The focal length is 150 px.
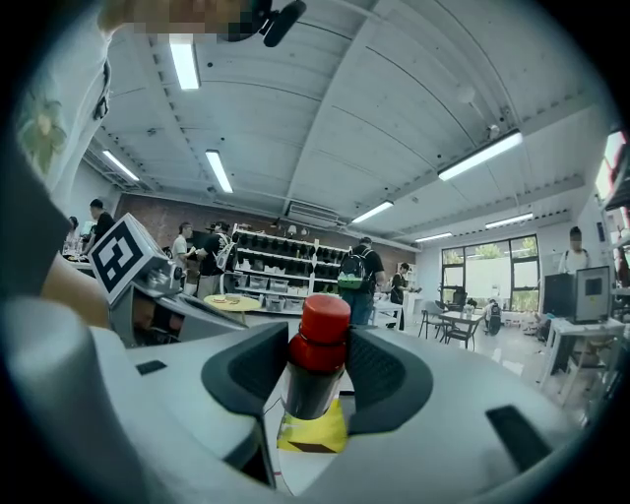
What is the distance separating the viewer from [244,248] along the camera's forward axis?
3.23 m

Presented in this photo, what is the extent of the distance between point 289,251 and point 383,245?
3.49 m

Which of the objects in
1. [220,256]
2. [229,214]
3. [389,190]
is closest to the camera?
[220,256]

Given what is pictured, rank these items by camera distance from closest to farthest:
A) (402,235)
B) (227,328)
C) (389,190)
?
(227,328) → (389,190) → (402,235)

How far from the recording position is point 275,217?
4.16 meters

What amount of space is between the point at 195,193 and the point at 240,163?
7.592 ft

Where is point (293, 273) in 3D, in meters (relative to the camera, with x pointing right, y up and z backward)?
(-0.527, -0.632, -3.574)

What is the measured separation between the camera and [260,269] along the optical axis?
3.24m

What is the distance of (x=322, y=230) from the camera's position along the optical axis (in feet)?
14.79

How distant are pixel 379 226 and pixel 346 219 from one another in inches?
48.92

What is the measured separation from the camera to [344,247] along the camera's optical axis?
464.5 cm

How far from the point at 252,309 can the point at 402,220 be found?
4307 mm

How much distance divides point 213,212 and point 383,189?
439.9 centimetres

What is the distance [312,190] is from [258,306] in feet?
8.47

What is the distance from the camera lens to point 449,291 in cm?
400.9

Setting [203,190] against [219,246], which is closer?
[219,246]

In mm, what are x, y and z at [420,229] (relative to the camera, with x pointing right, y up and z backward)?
(3211, 535, -3940)

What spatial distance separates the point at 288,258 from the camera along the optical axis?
352.6 cm

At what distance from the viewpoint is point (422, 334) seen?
2.62 metres

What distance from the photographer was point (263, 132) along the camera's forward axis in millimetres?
1686

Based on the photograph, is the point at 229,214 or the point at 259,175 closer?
the point at 259,175

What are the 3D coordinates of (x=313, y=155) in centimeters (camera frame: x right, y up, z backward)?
(-2.8, 144.0, -208.8)

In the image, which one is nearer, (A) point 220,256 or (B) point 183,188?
(A) point 220,256
